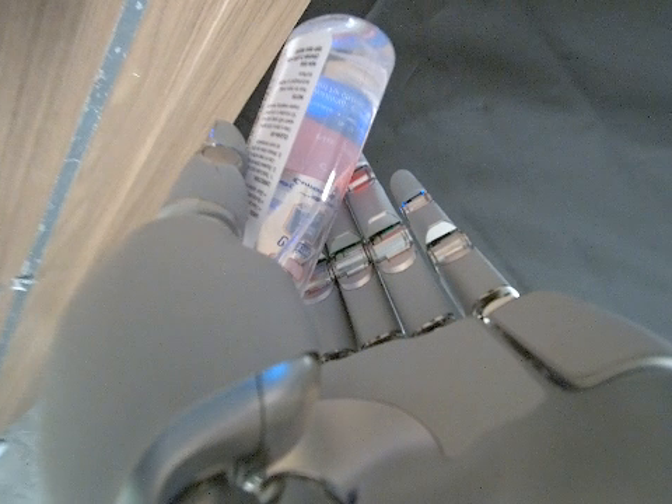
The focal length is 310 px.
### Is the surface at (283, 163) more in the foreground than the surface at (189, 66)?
yes

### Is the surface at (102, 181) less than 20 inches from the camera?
yes

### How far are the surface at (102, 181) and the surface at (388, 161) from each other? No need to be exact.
around 15 inches

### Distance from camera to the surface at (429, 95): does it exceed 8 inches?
yes

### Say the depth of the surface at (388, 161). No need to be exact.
around 20 inches

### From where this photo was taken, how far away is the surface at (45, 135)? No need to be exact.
around 11 inches

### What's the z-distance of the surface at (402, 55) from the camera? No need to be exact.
around 18 inches

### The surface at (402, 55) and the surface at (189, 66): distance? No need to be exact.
around 11 inches

